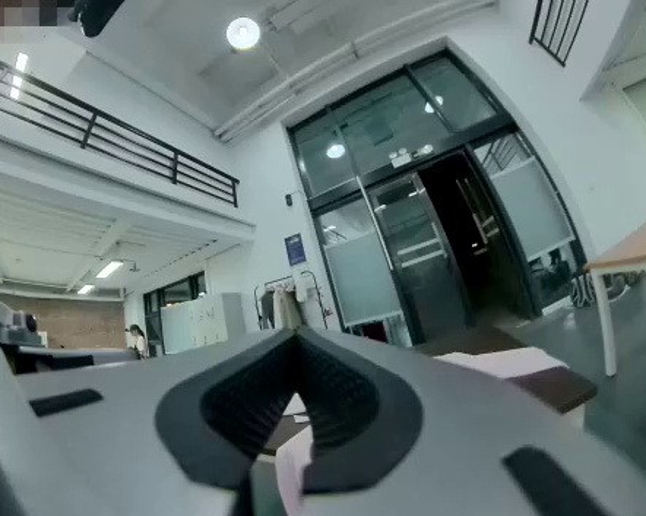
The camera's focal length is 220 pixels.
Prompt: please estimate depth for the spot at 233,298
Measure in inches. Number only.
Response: 137.9

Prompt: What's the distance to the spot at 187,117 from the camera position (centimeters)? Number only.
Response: 308.5

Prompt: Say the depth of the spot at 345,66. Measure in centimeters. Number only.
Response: 306.0

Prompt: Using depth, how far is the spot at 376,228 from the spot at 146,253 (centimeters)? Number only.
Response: 418.9

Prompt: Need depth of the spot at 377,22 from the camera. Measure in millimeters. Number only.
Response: 2627

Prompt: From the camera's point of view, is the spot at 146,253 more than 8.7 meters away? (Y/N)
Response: N

